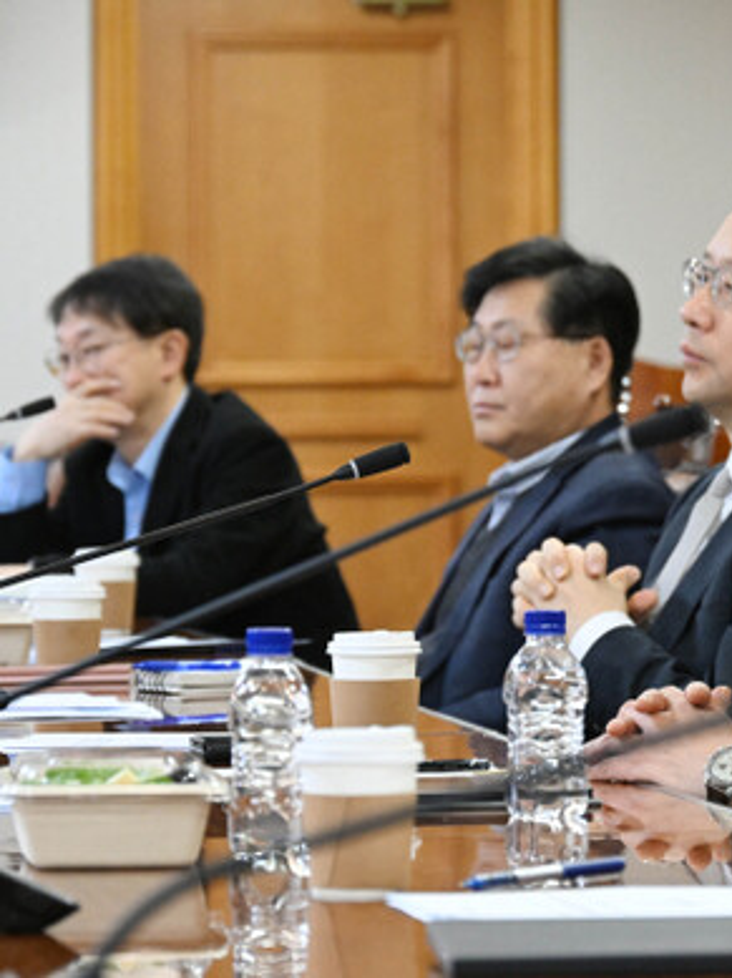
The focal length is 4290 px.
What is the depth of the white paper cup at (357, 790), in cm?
322.0
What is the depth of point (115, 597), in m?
6.065
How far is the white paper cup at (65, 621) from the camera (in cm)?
508.9
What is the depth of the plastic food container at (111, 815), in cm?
332.7
